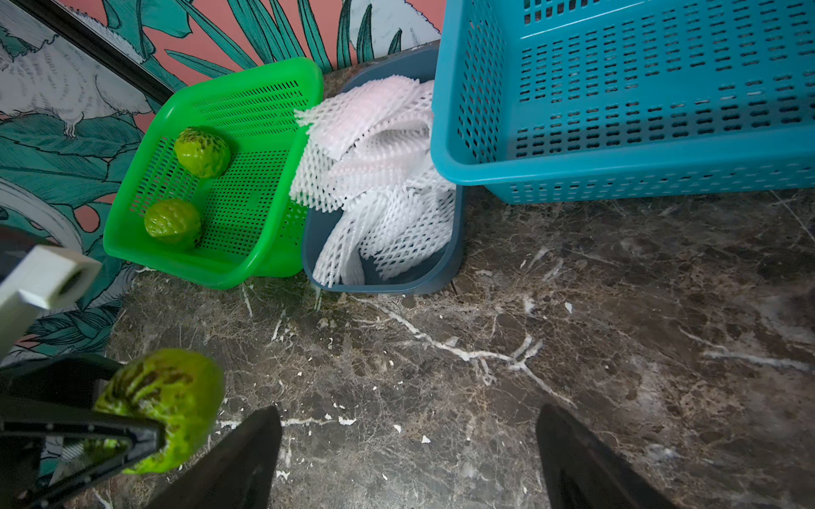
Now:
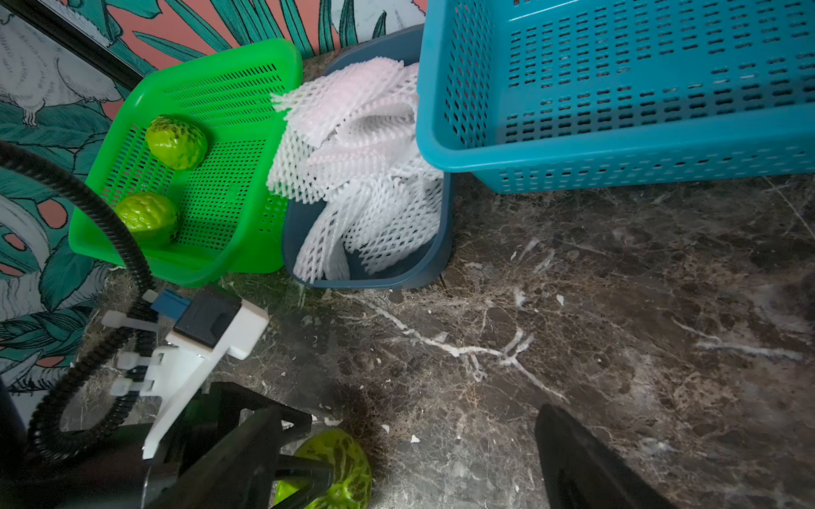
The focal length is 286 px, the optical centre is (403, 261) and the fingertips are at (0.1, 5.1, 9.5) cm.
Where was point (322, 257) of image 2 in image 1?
[340, 263]
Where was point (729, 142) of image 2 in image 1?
[735, 159]
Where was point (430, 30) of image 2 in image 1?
[445, 49]
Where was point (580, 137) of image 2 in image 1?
[589, 153]
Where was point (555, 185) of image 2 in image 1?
[564, 197]
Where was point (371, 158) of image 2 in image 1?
[387, 170]
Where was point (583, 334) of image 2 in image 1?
[590, 341]
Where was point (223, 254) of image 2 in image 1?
[248, 259]
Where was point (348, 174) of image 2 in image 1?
[366, 185]
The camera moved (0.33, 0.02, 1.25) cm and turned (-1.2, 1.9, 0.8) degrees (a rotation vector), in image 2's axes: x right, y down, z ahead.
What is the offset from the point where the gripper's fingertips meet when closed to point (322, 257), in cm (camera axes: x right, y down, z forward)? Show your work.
Match in image 1: (340, 263)
Lens distortion: small
With the camera's turn undone = (340, 263) rotated by (1.2, -1.9, -0.8) degrees = (330, 258)
Shift in x = 330 − 322 = 8 px, too small to triangulate
Estimated depth ≈ 24.5 cm
Right of the camera = (x − centre x) × depth ÷ focal length = (322 − 403) × 24.5 ÷ 286 = -6.9 cm
Down from the camera = (y − centre y) × depth ÷ focal length = (257 − 261) × 24.5 ÷ 286 = -0.3 cm
From the fingertips = (right, down, depth) − fingertips = (-6.9, -0.3, 24.5) − (0.1, 5.1, 9.5) = (-7.0, -5.4, 15.0) cm
Is that point where the fingertips would close? no
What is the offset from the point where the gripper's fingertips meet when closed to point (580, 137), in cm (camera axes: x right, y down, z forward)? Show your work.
Match in image 1: (589, 153)
Lens distortion: small
With the camera's turn undone = (589, 153) rotated by (1.2, -1.9, -0.8) degrees = (576, 146)
Shift in y = 146 − 137 = 9 px, too small to triangulate
Estimated depth ≈ 15.3 cm
Right of the camera ≈ 9.5 cm
Down from the camera ≈ -6.2 cm
From the fingertips = (right, down, depth) − fingertips = (9.5, -6.2, 15.3) − (0.1, 5.1, 9.5) = (9.4, -11.3, 5.8) cm
Is that point where the fingertips would close? no
